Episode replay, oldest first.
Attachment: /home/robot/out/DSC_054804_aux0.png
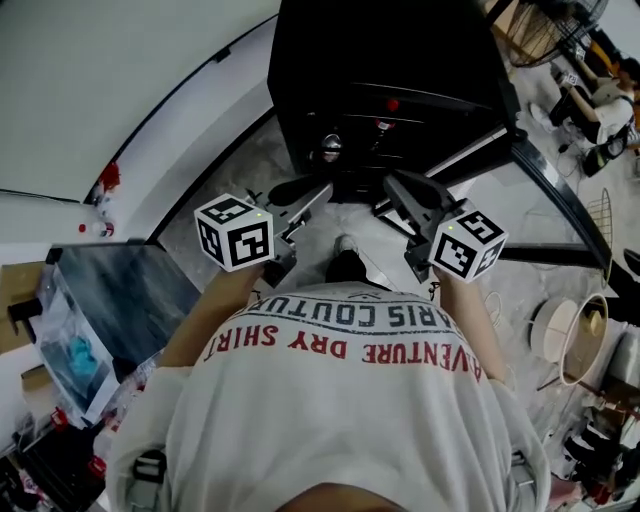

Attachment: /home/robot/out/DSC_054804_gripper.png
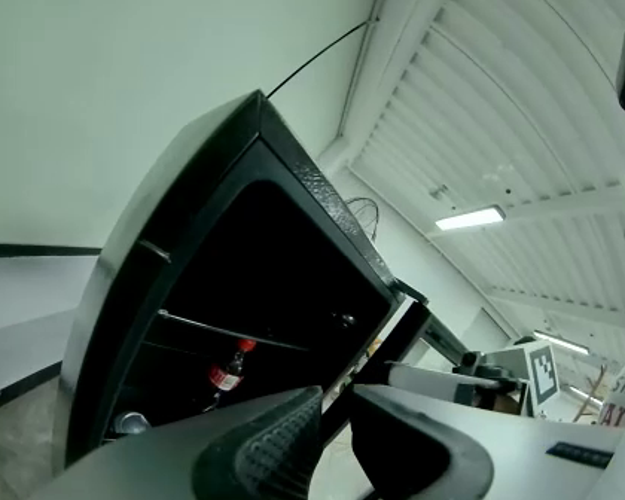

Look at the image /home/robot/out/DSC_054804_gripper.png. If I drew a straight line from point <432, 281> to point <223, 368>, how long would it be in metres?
Roughly 3.94m
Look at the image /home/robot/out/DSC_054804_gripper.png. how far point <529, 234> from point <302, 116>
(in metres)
Roughly 2.66m
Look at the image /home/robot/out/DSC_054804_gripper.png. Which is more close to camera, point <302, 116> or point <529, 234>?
Point <302, 116>
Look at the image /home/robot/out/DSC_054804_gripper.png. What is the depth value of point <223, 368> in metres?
Roughly 0.30m
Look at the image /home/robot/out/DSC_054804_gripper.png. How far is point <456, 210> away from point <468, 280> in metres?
Roughly 1.69m
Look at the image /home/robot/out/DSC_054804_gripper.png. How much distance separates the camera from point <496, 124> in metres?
Roughly 1.41m
